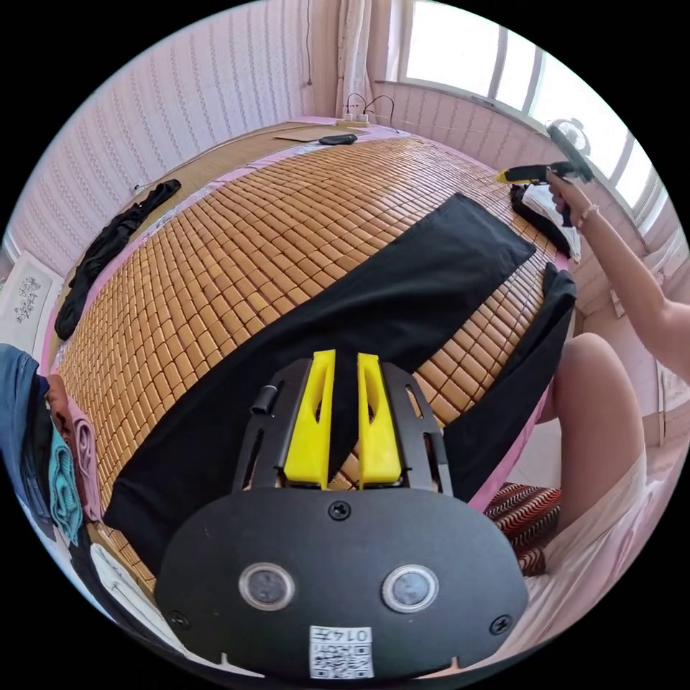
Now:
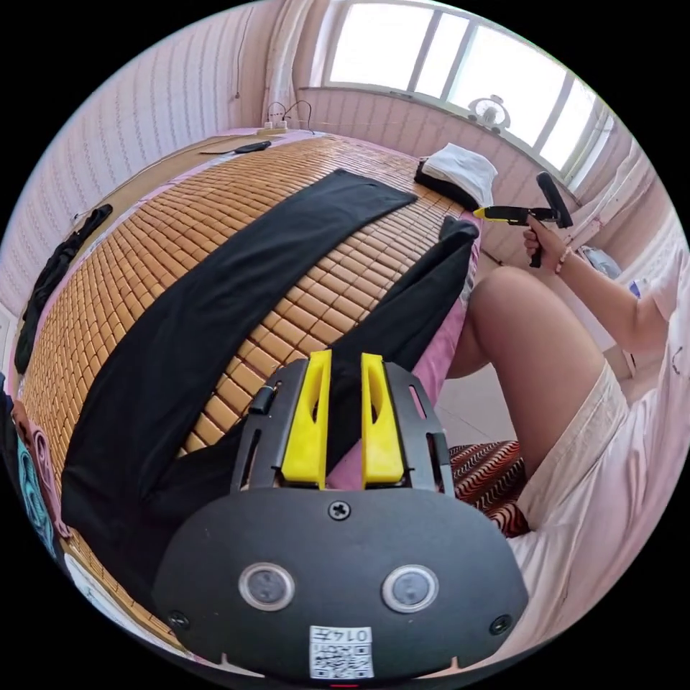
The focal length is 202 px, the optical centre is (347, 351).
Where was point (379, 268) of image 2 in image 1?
[497, 324]
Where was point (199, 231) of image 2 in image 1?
[302, 234]
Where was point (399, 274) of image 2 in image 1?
[515, 334]
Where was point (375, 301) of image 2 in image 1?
[496, 365]
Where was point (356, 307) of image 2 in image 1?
[480, 367]
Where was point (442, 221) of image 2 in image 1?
[543, 267]
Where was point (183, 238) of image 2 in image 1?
[283, 240]
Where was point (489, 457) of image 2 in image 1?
[527, 500]
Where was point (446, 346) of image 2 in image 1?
[537, 411]
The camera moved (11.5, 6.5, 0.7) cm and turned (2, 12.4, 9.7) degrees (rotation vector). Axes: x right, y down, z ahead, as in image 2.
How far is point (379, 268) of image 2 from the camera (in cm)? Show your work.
Same point in image 1: (497, 324)
Lens distortion: too large to triangulate
Depth by eye ≈ 30.5 cm
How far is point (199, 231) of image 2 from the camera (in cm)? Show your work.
Same point in image 1: (302, 234)
Lens distortion: too large to triangulate
Depth by eye ≈ 30.0 cm
